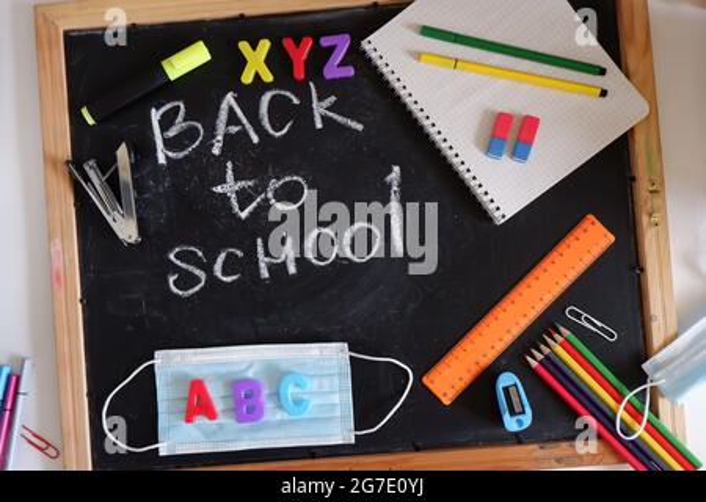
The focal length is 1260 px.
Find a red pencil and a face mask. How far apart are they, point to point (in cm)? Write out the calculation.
Red pencil: at (620, 399), depth ≈ 110.2 cm
Face mask: at (253, 397), depth ≈ 110.3 cm
Difference across the image ≈ 32.2 cm
Depth difference = 110.3 − 110.2 = 0.1 cm
Total distance = √(difference across the image² + depth difference²) = √(32.2² + 0.1²) = 32.2 cm
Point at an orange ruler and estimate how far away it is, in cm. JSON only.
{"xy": [518, 309], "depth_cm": 111.0}
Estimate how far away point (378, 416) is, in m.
1.115
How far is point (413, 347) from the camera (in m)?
1.116
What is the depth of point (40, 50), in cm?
112.4
